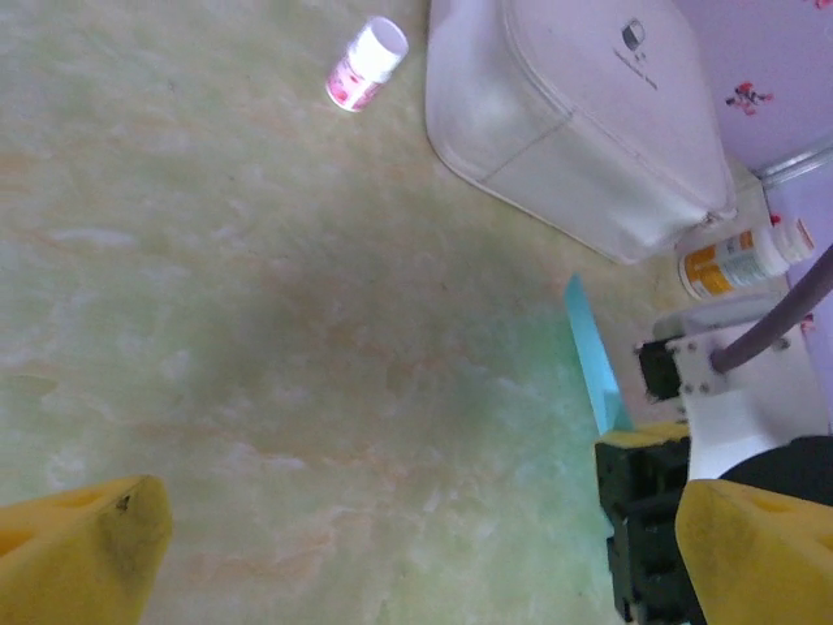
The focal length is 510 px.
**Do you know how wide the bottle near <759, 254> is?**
The bottle near <759, 254> is roughly 5 cm across.

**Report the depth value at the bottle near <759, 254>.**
Seen from the camera, the bottle near <759, 254> lies at a depth of 47 cm.

